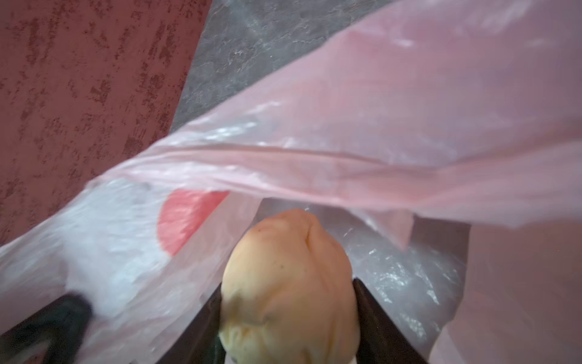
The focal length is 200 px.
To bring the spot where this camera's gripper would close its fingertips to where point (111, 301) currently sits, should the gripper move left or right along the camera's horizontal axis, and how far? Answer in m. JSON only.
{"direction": "left", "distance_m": 0.080}

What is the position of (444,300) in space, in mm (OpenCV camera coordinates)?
(116, 85, 150)

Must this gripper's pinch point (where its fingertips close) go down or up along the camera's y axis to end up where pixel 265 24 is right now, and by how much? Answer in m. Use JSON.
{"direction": "up", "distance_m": 0.280}

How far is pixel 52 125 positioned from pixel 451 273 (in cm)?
56.4

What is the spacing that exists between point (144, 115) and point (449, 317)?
1.837 feet

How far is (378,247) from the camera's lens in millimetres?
180

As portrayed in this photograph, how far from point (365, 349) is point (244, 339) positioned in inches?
1.81

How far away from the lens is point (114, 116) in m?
0.401

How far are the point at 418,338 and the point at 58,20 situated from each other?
1.969ft

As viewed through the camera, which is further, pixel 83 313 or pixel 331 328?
pixel 83 313

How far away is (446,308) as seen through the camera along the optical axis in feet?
0.489

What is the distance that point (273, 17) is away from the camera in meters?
0.325

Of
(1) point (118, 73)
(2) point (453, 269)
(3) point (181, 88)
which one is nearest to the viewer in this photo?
(2) point (453, 269)

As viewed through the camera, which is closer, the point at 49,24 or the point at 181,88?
the point at 49,24

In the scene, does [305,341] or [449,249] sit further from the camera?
[449,249]

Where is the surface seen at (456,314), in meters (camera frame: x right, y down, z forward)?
(0.120, 0.092, 0.145)

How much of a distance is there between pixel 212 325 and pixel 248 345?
1.4cm

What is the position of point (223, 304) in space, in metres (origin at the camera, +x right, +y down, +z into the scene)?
(-0.025, 0.047, 0.079)

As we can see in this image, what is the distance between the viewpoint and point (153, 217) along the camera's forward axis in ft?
0.256

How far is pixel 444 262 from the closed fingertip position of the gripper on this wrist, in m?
0.135

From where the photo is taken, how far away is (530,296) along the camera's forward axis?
5.08 inches

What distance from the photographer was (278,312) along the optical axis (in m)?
0.071

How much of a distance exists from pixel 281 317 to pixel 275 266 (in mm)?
15

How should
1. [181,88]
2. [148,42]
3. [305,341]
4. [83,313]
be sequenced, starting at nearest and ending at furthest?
[305,341]
[83,313]
[148,42]
[181,88]

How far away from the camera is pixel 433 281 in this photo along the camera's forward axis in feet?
0.512

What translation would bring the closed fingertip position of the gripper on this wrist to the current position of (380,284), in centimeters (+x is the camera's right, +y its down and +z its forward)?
(8.0, 3.5, 7.9)

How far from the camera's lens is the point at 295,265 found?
0.077m
